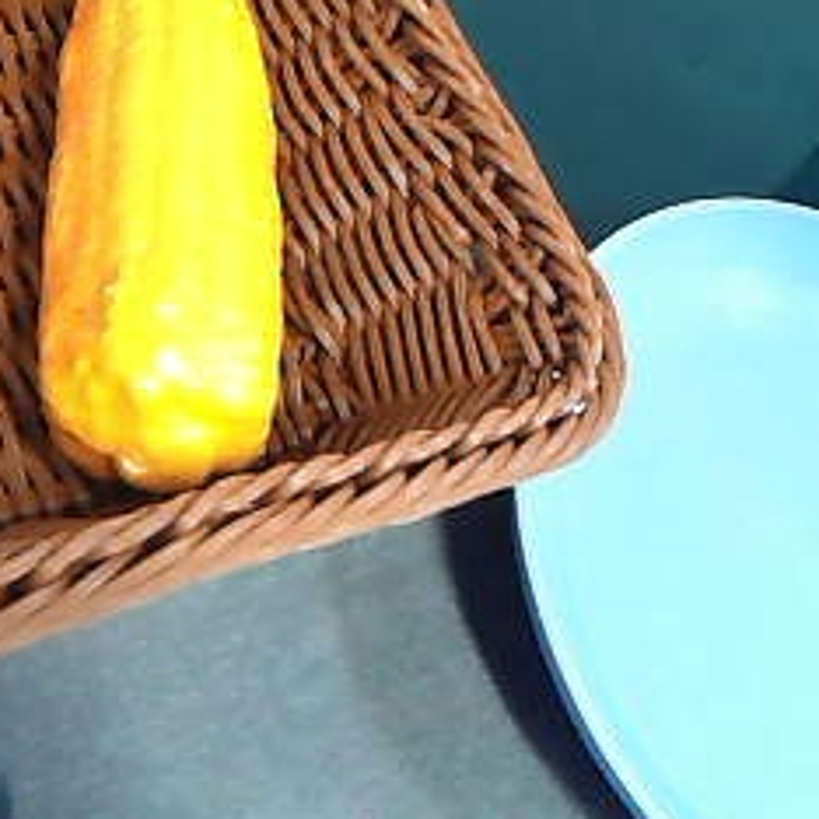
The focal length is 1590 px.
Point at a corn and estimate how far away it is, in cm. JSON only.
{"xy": [159, 309], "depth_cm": 28.1}
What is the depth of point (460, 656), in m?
0.341
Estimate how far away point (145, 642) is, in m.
0.311
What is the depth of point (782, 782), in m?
0.359
